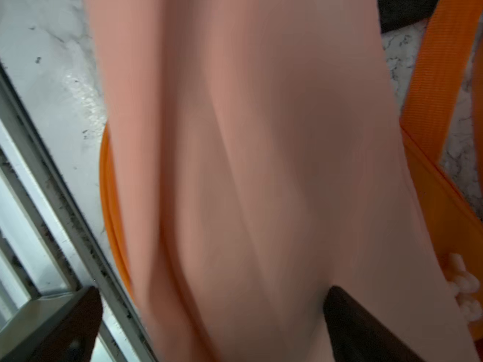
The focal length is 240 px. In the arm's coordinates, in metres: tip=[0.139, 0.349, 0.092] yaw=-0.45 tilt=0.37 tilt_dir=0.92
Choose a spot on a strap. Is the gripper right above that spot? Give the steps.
Strap: pixel (446, 48)
Going straight down, the gripper lands at: (208, 229)
Offset right in the picture: about 0.153 m
Offset up in the picture: about 0.114 m
Picture right, in the arm's axes = (cos(yaw), sin(yaw)) = (cos(-0.45), sin(-0.45)) = (0.900, -0.435)
Picture up, in the arm's axes = (-sin(yaw), cos(yaw)) = (0.435, 0.900)
Move = offset right * picture right + offset up * picture up = 0.153 * (0.900, -0.435) + 0.114 * (0.435, 0.900) = (0.187, 0.036) m
New position = tip + move = (0.139, 0.349) + (0.187, 0.036) = (0.326, 0.385) m
Distance to move = sqrt(0.187^2 + 0.036^2) = 0.190 m
Lined up (within 0.02 m)? 0.190 >= 0.02, so no
